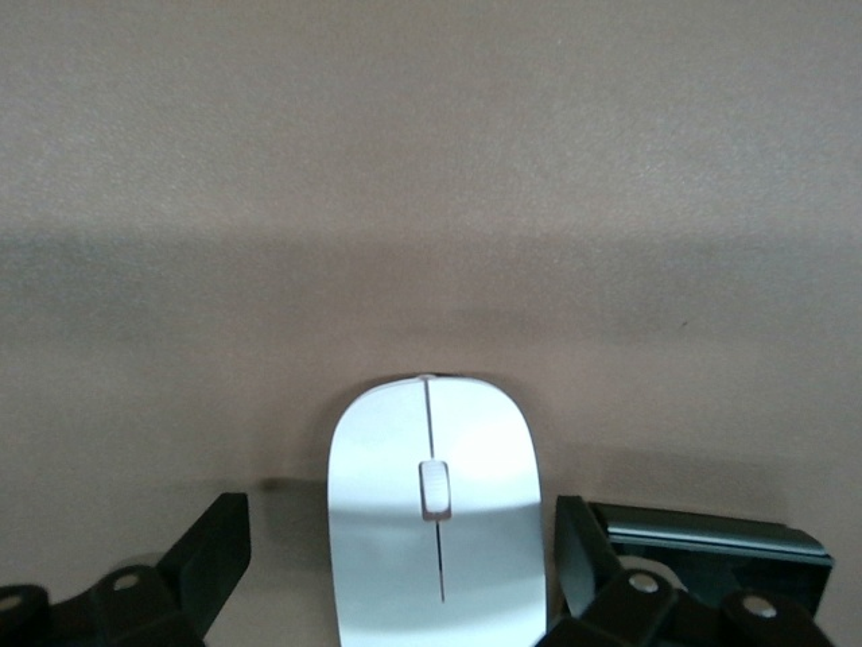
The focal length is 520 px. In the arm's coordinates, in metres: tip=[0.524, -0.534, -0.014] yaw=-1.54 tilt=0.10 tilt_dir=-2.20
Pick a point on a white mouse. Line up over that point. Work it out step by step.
White mouse: at (434, 518)
Where the gripper would land: (402, 526)
Error right in the picture ≈ 0.009 m
Error up in the picture ≈ 0.018 m
Picture right, in the arm's axes = (cos(yaw), sin(yaw)) = (cos(-1.54), sin(-1.54)) = (0.031, -1.000)
Picture up, in the arm's axes = (-sin(yaw), cos(yaw)) = (1.000, 0.031)
Move = error right * picture right + error up * picture up = 0.009 * (0.031, -1.000) + 0.018 * (1.000, 0.031) = (0.018, -0.008) m
Goal = tip + move = (0.524, -0.534) + (0.018, -0.008) = (0.542, -0.542) m
Distance to move = sqrt(0.018^2 + (-0.008)^2) = 0.01970 m
Lined up before moving (within 0.02 m)? 0.01970 < 0.02, so yes
